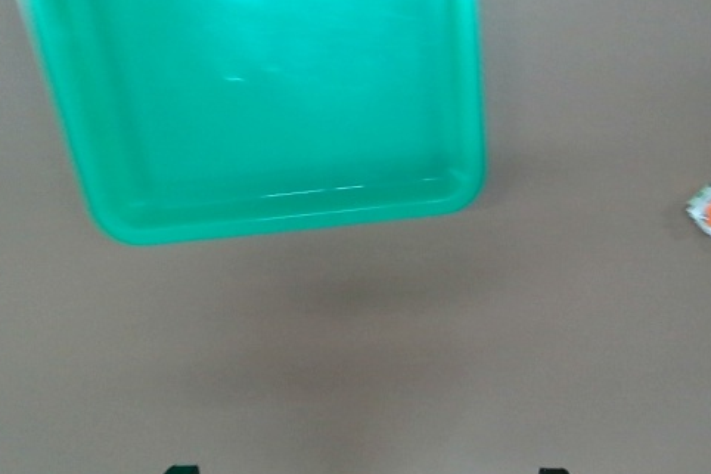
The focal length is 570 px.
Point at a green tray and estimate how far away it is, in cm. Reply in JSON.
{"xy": [263, 67], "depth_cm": 46.7}
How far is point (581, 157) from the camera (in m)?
0.50
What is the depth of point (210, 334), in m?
0.55
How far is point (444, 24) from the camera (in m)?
0.46
